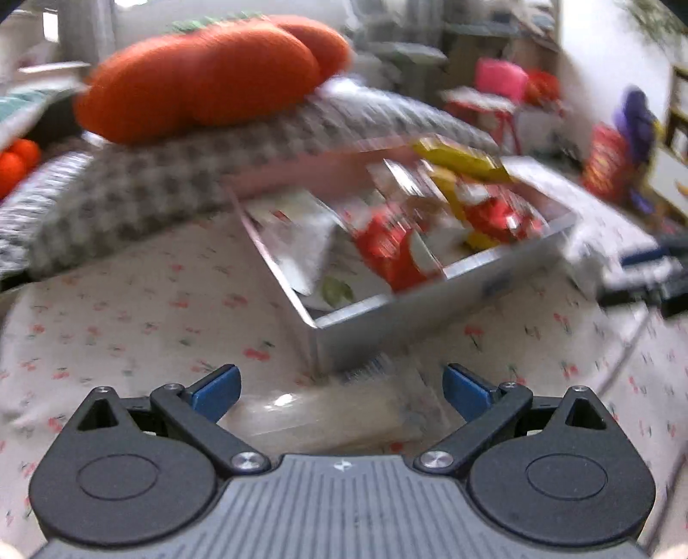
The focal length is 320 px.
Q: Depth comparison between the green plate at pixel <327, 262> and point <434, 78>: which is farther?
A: I don't see the green plate anywhere in the frame.
Q: Estimate how far from the lens the pale flat packet at pixel <331, 413> is.
A: Somewhere near 0.150 m.
